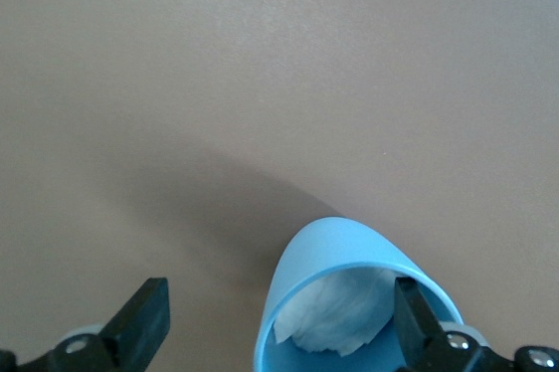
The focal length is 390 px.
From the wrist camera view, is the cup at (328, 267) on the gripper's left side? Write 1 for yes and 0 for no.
0
